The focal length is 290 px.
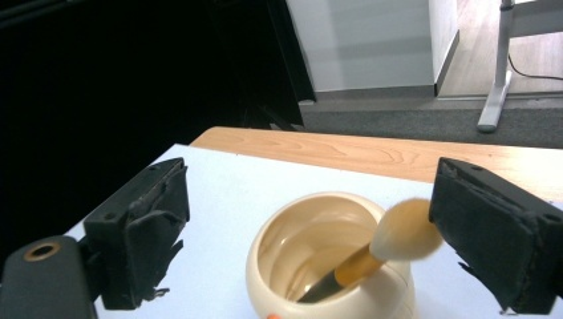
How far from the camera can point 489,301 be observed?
20.5 centimetres

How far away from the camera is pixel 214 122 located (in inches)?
59.33

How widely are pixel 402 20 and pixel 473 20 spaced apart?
1.115 m

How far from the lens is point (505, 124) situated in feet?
4.005

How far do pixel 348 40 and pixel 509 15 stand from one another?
0.700 meters

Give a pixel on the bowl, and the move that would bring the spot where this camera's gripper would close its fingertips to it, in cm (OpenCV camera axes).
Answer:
(312, 239), offset (1.6, 5.7, 11.3)

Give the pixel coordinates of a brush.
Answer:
[399, 233]

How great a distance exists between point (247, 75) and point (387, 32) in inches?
29.20

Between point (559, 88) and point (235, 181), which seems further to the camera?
point (559, 88)

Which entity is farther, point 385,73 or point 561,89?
point 385,73

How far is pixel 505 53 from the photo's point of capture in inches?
48.94

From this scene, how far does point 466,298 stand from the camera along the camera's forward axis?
0.210 metres

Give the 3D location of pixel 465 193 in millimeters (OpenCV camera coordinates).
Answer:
(50, 9, 78)

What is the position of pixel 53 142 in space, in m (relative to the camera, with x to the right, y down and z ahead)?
(-0.795, -0.057, 1.001)

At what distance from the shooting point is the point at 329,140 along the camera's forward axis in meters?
0.461

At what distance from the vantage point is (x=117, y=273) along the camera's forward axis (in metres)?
0.067

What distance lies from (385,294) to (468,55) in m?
2.042

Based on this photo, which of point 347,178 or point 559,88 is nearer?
point 347,178

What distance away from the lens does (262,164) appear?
0.443m
